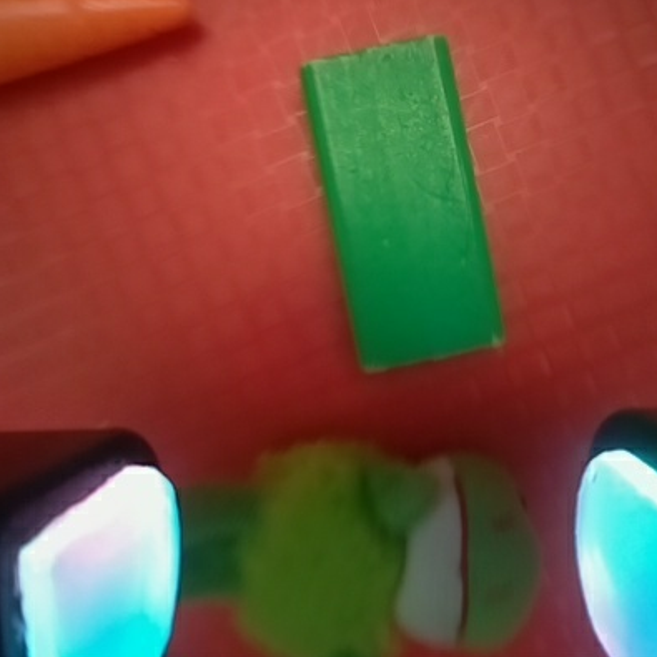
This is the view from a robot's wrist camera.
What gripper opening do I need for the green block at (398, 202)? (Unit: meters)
0.029
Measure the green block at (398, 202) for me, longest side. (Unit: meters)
0.060
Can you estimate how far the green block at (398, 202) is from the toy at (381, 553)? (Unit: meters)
0.063
